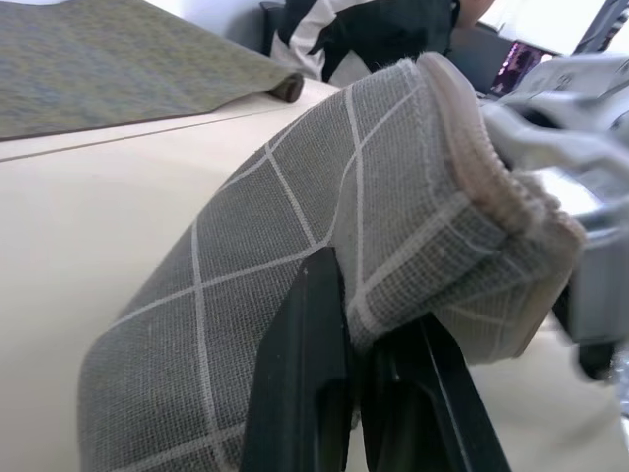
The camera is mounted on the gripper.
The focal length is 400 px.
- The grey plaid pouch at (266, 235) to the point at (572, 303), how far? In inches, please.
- They're about 3.1 inches apart.
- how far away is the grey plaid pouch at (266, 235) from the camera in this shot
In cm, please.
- Maybe 10.9 centimetres.
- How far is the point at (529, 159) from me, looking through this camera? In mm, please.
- It's about 121 millimetres away.
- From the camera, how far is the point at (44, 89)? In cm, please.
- Around 30.5 centimetres.
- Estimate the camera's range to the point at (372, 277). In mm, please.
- It's roughly 62 millimetres from the lens.
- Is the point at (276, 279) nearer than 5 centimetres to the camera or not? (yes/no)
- no
